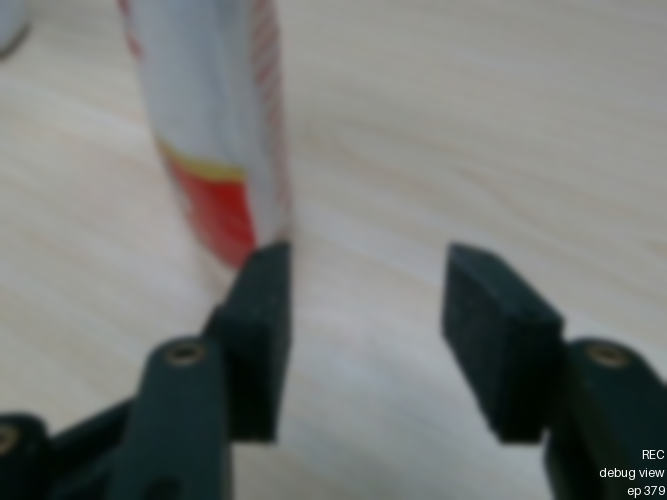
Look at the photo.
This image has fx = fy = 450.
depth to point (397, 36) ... 30.2 centimetres
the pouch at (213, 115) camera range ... 10.9 centimetres
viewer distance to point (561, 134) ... 24.0 centimetres
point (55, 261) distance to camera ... 18.1 centimetres
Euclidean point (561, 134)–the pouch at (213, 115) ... 20.1 centimetres
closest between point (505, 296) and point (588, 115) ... point (505, 296)
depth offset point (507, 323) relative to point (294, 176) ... -14.3 centimetres
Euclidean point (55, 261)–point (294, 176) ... 10.8 centimetres
